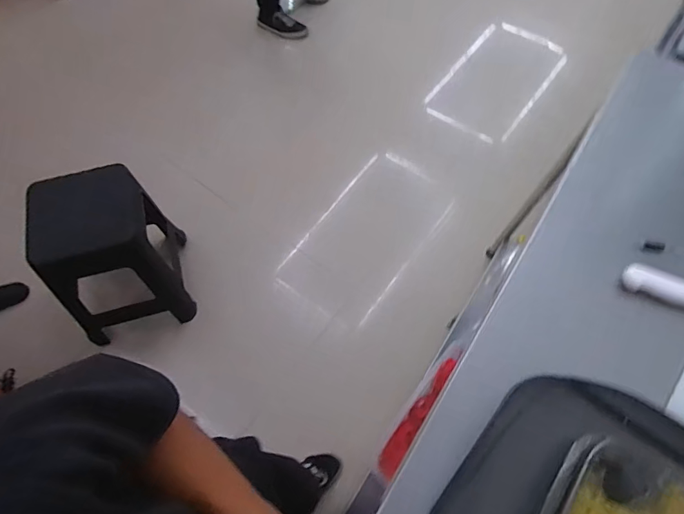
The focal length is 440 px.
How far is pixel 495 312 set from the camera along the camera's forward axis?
2.256ft

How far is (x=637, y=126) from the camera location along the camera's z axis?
103.8cm

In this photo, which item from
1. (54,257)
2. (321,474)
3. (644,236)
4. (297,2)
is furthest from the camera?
(297,2)

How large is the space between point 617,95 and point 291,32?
1.762 metres

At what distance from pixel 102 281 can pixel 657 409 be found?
3.913ft

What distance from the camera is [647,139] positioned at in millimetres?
1039

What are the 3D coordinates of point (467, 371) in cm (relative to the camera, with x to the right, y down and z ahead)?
(17.1, 16.0, 63.7)

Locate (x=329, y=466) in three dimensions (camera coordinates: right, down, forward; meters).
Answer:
(-0.043, 0.602, 1.273)

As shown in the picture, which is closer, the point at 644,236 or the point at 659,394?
the point at 659,394

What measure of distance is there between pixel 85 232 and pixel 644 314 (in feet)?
3.828

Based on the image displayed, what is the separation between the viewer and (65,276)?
3.521 ft

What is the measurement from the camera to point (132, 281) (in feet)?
3.891

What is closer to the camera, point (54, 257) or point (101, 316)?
point (54, 257)

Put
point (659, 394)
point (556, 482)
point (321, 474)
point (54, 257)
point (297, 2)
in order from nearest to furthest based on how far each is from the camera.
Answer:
point (556, 482) → point (659, 394) → point (54, 257) → point (321, 474) → point (297, 2)

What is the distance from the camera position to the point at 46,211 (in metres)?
1.043

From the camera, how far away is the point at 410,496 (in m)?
0.558

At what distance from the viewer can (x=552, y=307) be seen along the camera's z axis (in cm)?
70.0

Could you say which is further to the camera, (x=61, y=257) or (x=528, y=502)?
(x=61, y=257)

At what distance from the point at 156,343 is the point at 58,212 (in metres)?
0.558

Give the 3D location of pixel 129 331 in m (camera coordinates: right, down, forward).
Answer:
(-0.685, 0.239, 1.354)

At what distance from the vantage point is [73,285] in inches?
44.15

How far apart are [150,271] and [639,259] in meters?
1.131

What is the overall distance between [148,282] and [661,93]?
1333mm
